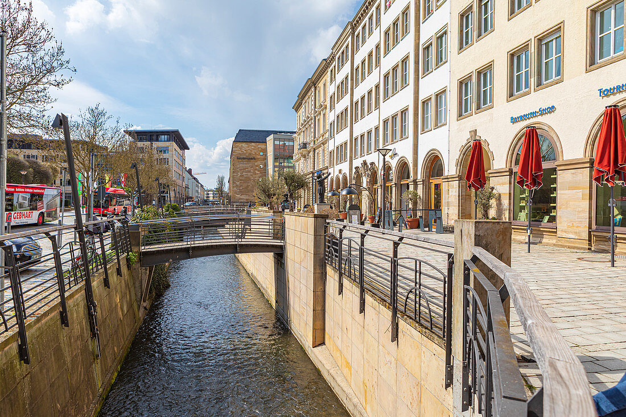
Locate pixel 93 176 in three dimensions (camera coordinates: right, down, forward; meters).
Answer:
(-11.66, -1.69, 20.39)

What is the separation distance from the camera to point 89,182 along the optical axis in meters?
21.4

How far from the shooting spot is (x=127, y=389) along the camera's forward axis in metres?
8.71

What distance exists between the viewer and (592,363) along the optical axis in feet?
11.8

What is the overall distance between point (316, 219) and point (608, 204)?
8.79 metres

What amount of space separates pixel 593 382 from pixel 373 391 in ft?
13.1

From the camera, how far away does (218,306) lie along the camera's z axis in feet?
52.2

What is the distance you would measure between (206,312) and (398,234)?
12.0 metres

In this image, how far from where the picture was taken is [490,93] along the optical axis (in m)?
16.7

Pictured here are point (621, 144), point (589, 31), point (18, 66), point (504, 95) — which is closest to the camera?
point (621, 144)

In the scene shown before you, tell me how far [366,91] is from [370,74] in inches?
55.0

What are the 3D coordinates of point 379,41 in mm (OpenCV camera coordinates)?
(5040, -12676, 29172)

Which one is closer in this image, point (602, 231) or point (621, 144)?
point (621, 144)

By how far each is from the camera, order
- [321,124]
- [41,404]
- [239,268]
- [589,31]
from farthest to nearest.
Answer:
[321,124]
[239,268]
[589,31]
[41,404]

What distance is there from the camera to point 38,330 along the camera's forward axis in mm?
5328

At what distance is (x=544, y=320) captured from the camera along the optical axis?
117 centimetres

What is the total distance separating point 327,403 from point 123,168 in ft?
87.8

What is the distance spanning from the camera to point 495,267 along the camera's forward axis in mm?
2117

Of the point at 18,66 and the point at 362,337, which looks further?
the point at 18,66

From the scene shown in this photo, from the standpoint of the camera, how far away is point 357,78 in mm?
34531

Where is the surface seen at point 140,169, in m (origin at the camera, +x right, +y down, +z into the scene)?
(-18.83, -4.28, 41.84)

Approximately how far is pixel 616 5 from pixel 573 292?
10.2 metres

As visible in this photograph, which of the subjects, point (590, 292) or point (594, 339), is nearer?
point (594, 339)
